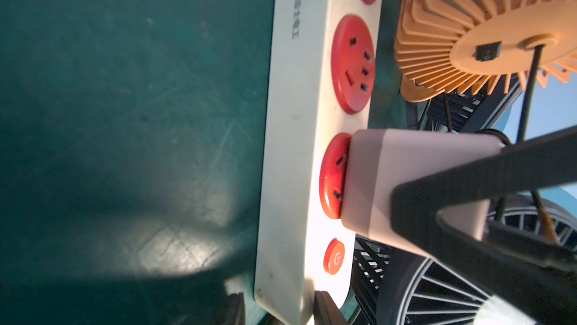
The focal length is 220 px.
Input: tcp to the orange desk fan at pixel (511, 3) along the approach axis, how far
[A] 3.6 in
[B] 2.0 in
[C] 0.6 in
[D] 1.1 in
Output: [B]
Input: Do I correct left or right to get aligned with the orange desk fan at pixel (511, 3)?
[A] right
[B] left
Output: [A]
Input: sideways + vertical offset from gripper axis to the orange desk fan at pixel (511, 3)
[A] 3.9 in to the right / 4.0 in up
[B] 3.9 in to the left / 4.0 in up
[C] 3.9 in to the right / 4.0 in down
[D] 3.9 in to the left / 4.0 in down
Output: [A]
